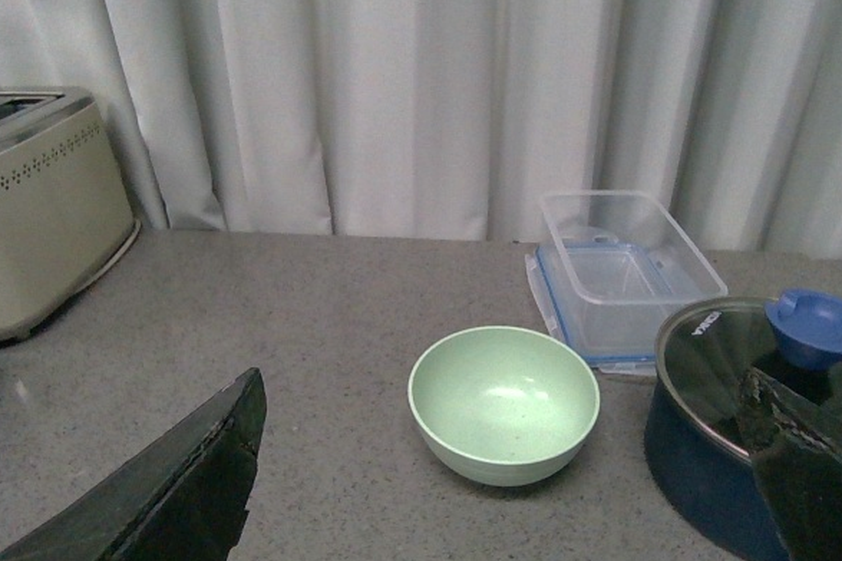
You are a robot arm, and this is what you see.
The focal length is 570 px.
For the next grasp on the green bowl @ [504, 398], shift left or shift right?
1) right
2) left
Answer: 1) right
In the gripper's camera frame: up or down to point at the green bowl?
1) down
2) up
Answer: 1) down
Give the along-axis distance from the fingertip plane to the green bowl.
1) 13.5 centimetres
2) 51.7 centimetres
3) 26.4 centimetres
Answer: 3) 26.4 centimetres
